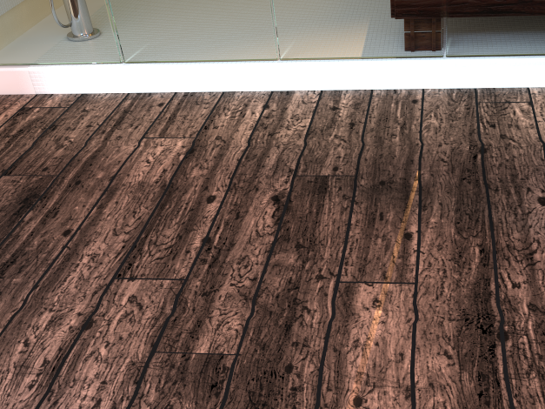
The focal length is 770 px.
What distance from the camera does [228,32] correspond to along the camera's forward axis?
10.5 feet

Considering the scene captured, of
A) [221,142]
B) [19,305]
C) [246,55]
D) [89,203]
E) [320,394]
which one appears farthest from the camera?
[246,55]

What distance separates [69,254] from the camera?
92.9 inches

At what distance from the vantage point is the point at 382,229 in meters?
2.29

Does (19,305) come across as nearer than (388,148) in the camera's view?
Yes

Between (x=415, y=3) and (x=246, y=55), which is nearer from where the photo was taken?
(x=415, y=3)

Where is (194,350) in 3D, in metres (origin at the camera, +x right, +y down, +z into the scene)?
(-0.19, 0.36, 1.94)

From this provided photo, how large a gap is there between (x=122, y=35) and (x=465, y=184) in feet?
5.38

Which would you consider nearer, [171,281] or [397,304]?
[397,304]

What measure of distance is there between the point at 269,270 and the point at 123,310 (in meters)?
0.41

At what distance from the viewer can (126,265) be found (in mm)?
2275

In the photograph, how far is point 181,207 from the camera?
99.4 inches

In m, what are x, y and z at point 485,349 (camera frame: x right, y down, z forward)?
(0.51, 0.35, 1.82)

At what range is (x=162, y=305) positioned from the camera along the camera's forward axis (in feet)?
6.88

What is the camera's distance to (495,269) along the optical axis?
6.78 ft

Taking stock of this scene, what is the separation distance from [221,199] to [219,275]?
0.42 meters

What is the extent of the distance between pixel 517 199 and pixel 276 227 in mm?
754

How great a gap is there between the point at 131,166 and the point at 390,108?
102 cm

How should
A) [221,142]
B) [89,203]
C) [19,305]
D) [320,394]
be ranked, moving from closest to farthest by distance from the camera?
[320,394] < [19,305] < [89,203] < [221,142]

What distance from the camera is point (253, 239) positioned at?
2.32 meters

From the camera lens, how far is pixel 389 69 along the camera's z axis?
3.13m

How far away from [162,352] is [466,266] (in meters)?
0.84

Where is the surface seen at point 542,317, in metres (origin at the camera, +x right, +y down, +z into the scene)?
(0.67, 0.28, 1.88)
